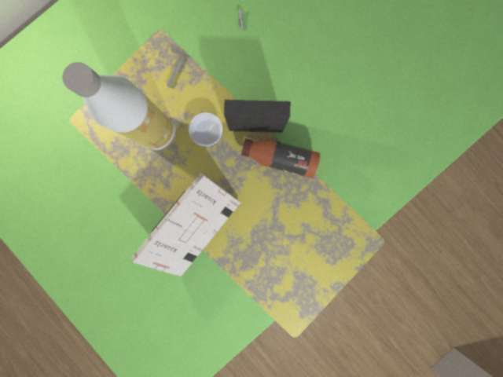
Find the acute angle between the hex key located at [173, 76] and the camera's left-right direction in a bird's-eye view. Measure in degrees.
66°
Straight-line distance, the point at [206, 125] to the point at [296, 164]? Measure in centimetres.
17.7 centimetres
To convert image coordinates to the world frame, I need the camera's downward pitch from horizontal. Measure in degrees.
88°
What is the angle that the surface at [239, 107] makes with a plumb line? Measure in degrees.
90°
